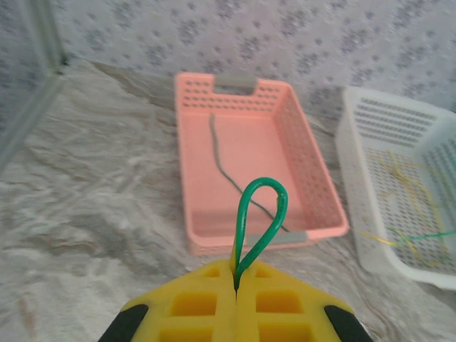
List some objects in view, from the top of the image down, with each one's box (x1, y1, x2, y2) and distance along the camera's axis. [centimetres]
pink plastic basket: [175, 73, 348, 254], 54.0 cm
white plastic basket: [336, 88, 456, 290], 56.8 cm

